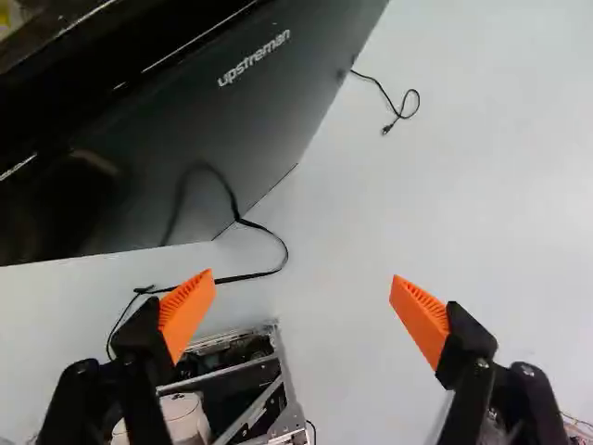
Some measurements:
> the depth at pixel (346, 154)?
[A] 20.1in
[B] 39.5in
B
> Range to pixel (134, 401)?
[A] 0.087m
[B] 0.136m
A
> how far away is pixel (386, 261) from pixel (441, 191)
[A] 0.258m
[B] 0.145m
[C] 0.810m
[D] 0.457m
D
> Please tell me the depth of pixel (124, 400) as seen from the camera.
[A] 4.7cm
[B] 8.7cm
B
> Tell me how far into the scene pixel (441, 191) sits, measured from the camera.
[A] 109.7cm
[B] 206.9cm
A
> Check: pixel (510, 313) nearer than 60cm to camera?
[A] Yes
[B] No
B
